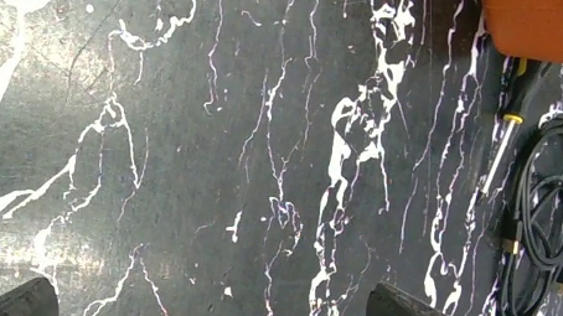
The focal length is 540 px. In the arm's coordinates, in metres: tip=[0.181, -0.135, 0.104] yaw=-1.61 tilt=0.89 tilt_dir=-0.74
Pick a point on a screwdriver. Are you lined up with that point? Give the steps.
Screwdriver: at (528, 72)
Going straight down, the gripper lands at: (69, 227)
Offset right in the image ≈ 0.384 m
Offset up in the image ≈ 0.073 m
Image right, in the arm's axes = (cos(yaw), sin(yaw)) = (cos(-1.61), sin(-1.61)) = (-0.039, -0.999)
Image up, in the arm's axes = (-sin(yaw), cos(yaw)) = (0.999, -0.039)
Move = offset right × image right + offset up × image up = 0.384 × (-0.039, -0.999) + 0.073 × (0.999, -0.039) = (0.058, -0.386) m
Goal = tip + move = (0.181, -0.135) + (0.058, -0.386) = (0.239, -0.521) m
Distance to move = √(0.058² + (-0.386)²) = 0.390 m
Lined up (within 0.02 m)? 0.390 ≥ 0.02, so no
